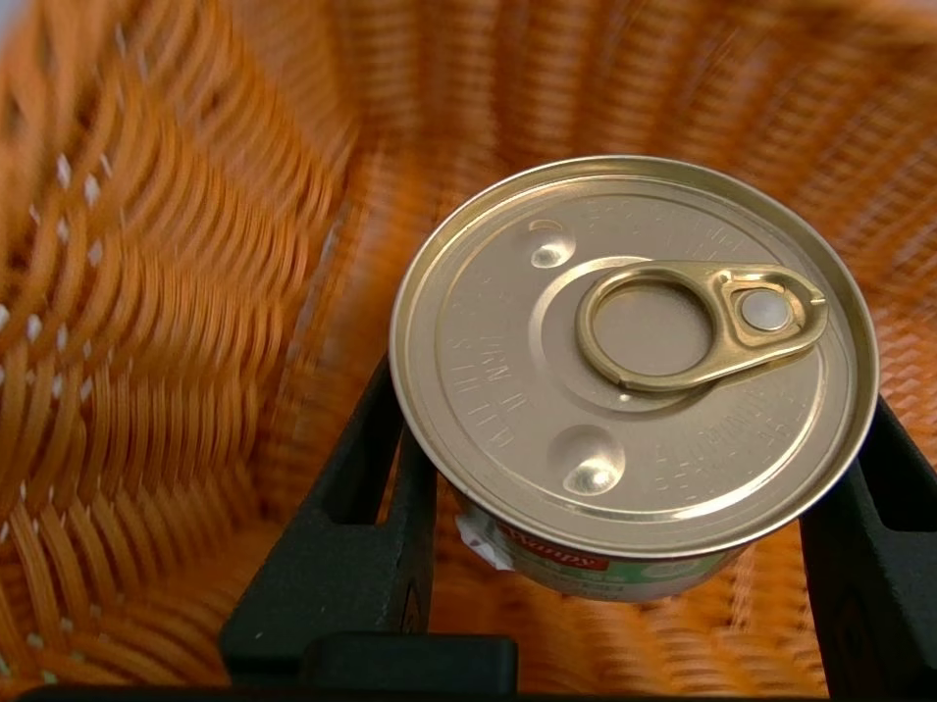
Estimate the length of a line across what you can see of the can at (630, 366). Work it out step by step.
Physical size ~ 7.0 cm
Opposite edges: (434, 462), (842, 264)
Size in pixels = sqrt((842 - 434)**2 + (462 - 264)**2) = 454 px
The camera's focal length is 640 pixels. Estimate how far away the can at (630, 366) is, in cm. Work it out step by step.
Distance = focal length * physical size / size in pixels = 640 * 7.0 / 454 = 9.9 cm
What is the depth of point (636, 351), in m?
0.094
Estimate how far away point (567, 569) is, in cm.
9.0
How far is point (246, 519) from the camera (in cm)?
16.6
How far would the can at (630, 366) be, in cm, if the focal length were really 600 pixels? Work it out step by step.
Distance = focal length * physical size / size in pixels = 600 * 7.0 / 454 = 9.3 cm
